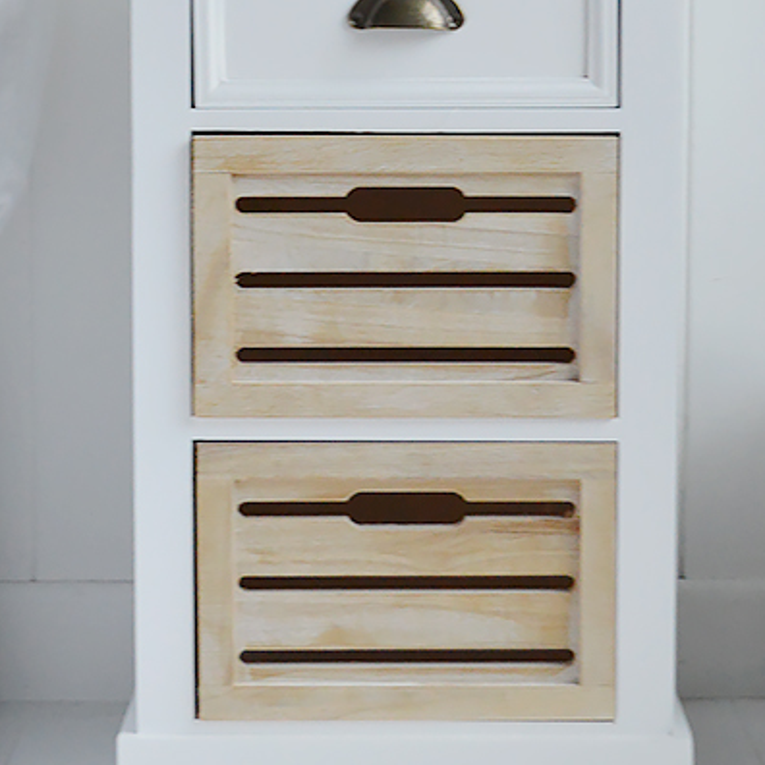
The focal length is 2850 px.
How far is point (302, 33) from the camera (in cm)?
186.0
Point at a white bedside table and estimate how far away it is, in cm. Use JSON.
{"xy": [410, 335], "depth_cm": 186.4}
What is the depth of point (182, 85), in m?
1.866
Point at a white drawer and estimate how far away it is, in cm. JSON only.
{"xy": [350, 64], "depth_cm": 185.8}
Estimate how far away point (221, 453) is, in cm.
187.1
